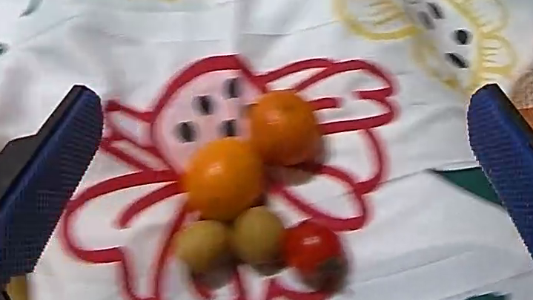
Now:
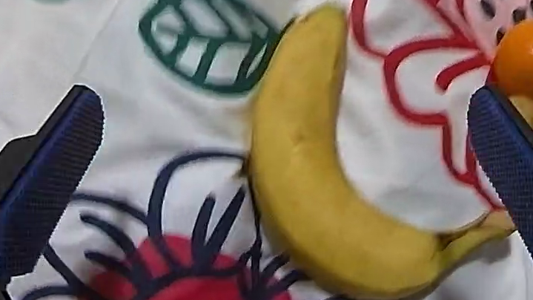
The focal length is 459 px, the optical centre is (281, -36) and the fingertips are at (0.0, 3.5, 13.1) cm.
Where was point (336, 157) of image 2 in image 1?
[27, 296]
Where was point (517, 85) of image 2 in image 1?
[200, 209]
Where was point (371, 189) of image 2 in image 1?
out of view
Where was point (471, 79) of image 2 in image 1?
[161, 209]
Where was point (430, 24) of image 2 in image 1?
[111, 167]
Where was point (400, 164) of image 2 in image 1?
[75, 298]
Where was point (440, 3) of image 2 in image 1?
[117, 145]
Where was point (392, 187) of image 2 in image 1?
out of view
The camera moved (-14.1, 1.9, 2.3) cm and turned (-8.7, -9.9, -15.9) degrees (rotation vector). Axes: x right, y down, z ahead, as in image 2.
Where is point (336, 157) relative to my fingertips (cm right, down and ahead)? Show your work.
In image 1: (27, 296)
Lens distortion: too large to triangulate
Estimated depth ≈ 14.5 cm
Right of the camera ≈ 1.9 cm
Down from the camera ≈ 6.5 cm
Offset = (right, down, depth) - fingertips = (1.9, 6.5, 14.5) - (0.0, 3.5, 13.1) = (1.9, 3.0, 1.4) cm
Between the fingers? no
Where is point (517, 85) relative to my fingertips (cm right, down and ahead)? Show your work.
In image 1: (200, 209)
Lens distortion: too large to triangulate
Estimated depth ≈ 19.1 cm
Right of the camera ≈ 11.2 cm
Down from the camera ≈ 5.7 cm
Offset = (right, down, depth) - fingertips = (11.2, 5.7, 19.1) - (0.0, 3.5, 13.1) = (11.2, 2.2, 6.0) cm
Between the fingers? no
